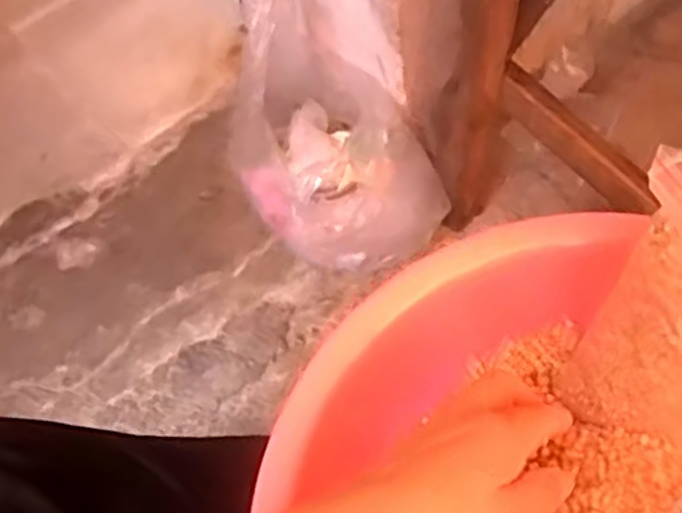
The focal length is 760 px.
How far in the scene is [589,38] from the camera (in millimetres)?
1052

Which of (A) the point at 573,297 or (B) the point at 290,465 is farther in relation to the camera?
(A) the point at 573,297

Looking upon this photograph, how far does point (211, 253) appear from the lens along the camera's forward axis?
998mm

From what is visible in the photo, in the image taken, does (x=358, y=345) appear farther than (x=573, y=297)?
No

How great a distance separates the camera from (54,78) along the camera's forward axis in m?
1.171

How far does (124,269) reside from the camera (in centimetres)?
99.6

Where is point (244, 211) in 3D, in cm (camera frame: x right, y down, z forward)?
(-11.3, -5.0, 101.7)

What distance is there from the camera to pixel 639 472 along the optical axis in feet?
1.131

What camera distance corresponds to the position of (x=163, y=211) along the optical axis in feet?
3.354

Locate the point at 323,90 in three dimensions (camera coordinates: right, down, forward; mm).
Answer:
(-13, -198, 995)

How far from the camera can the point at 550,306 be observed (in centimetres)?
41.8

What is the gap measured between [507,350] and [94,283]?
67.9cm

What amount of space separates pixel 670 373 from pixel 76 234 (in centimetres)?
84.0

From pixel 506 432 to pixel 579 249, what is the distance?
127mm

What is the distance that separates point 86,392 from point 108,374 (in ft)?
0.099

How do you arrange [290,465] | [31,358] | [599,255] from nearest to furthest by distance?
[290,465] → [599,255] → [31,358]

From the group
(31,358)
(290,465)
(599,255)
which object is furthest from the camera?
(31,358)

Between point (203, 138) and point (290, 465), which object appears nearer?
point (290, 465)

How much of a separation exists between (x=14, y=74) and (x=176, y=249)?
0.364 metres

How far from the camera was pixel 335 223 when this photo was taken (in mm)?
850

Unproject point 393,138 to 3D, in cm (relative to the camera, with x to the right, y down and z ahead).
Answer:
(6.4, -12.8, 88.5)

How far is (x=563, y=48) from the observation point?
98.8cm

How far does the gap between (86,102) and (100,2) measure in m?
0.147
